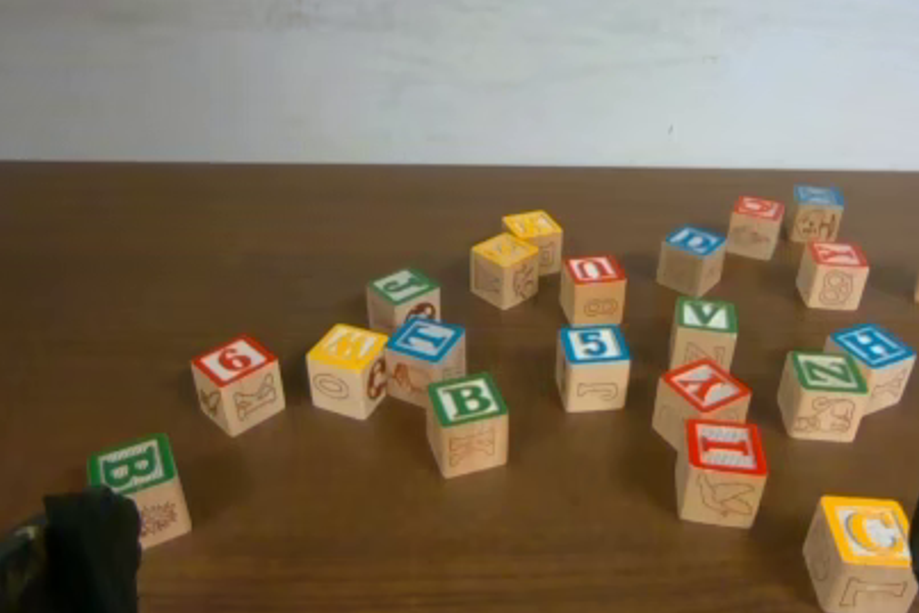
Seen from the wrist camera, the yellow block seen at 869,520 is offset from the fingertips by 0.14 meters right.
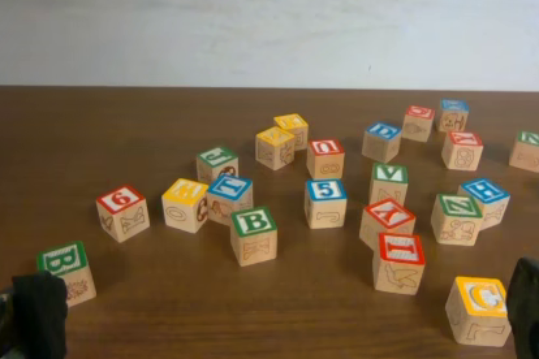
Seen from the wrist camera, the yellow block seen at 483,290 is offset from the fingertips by 0.14 meters right.
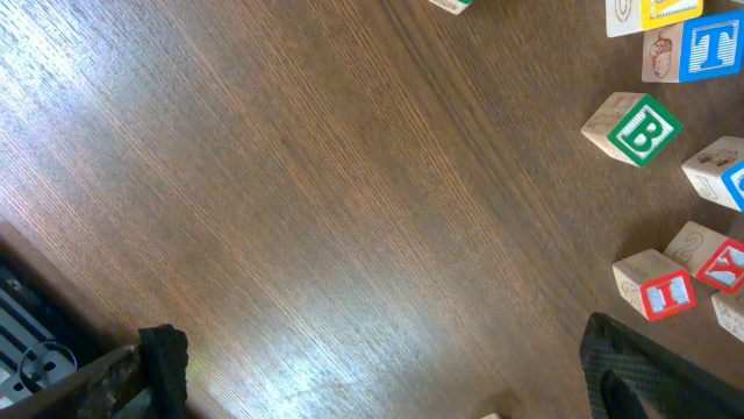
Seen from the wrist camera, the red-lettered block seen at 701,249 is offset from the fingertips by 0.21 meters right.
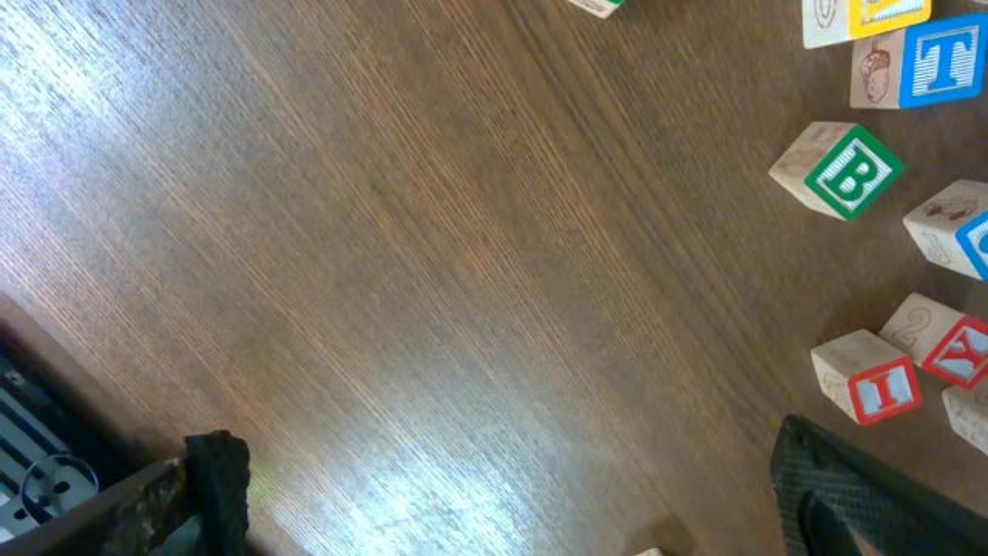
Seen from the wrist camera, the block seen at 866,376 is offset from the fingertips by 0.18 meters right.
